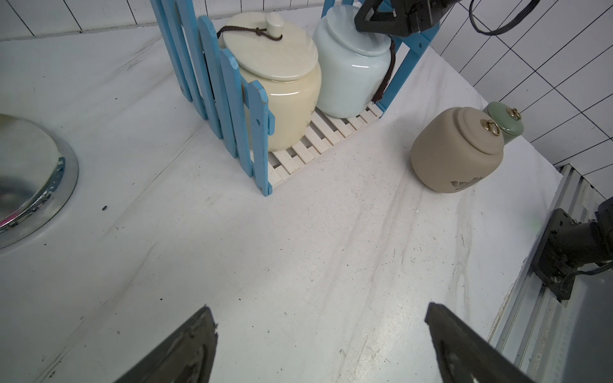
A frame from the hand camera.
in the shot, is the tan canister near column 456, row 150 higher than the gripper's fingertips Yep.
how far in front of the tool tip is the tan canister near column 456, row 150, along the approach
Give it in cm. That'd be 24 cm.
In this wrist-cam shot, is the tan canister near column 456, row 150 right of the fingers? yep
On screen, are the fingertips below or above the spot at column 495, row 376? In the image, the fingertips are above the spot at column 495, row 376.
